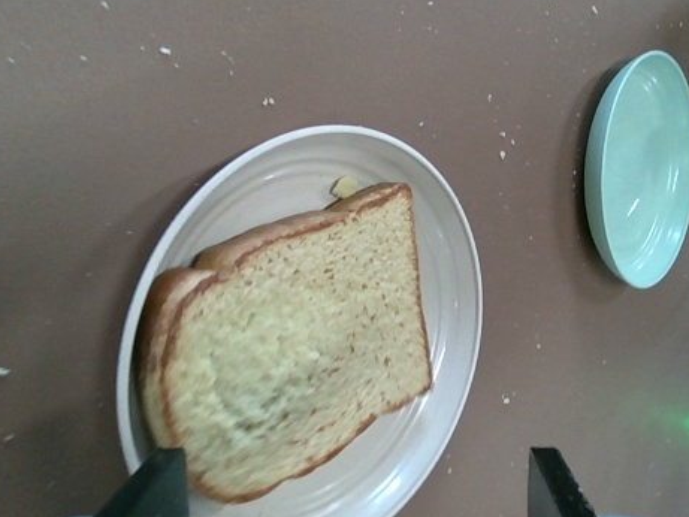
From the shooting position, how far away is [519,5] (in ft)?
1.191

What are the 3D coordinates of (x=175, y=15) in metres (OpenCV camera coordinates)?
(-0.064, -0.093, 0.224)

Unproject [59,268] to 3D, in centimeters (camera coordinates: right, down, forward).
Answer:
(-9.8, 0.3, 21.0)

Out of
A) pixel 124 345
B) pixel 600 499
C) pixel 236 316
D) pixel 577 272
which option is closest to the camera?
pixel 124 345

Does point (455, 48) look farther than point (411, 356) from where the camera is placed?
Yes

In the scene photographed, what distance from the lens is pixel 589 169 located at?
42.5 centimetres

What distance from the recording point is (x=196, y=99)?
233 mm

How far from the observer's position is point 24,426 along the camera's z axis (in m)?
0.209

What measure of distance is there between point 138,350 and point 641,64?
43.0 centimetres

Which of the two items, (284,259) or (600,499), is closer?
(284,259)

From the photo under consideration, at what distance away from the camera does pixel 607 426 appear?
0.518 m

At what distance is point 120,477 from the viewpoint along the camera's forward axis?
0.232 metres

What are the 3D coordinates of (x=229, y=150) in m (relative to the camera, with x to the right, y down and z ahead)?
(-0.047, -0.045, 0.245)

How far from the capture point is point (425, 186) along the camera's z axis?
0.294 metres

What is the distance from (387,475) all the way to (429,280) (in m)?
0.107

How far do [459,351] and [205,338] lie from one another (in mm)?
161

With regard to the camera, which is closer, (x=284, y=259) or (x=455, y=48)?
(x=284, y=259)

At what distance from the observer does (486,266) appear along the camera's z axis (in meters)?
0.370

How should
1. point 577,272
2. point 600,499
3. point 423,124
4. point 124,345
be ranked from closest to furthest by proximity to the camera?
point 124,345 → point 423,124 → point 577,272 → point 600,499

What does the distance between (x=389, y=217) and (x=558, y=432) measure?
0.284 m

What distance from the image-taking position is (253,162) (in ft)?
0.763

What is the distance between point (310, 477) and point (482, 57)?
0.840ft

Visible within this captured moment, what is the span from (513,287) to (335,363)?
0.578ft
